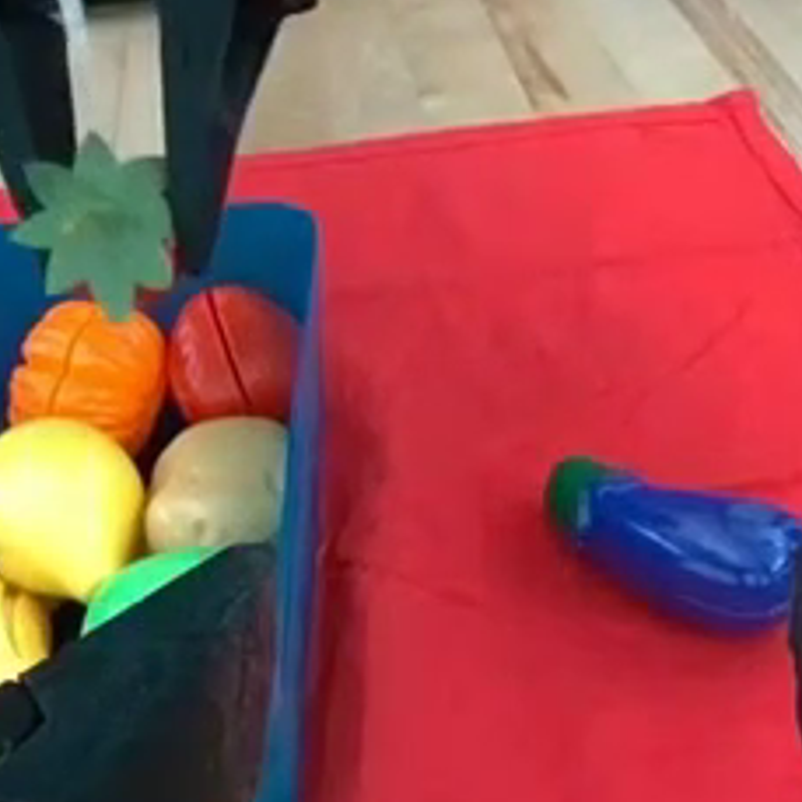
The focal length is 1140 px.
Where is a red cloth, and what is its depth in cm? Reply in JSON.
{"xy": [607, 299], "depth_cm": 39.4}
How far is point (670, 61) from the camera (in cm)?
53.3
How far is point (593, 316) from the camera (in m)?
0.388
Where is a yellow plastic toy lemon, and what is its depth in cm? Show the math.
Location: (54, 478)
Edge pixels: (56, 418), (56, 597)
Size in the image = 597 - 418 = 179 px
Actual size ~ 4.7 cm
Depth = focal length * actual size / size in the image = 1140 * 4.7 / 179 = 29.9 cm
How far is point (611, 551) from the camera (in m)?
0.288
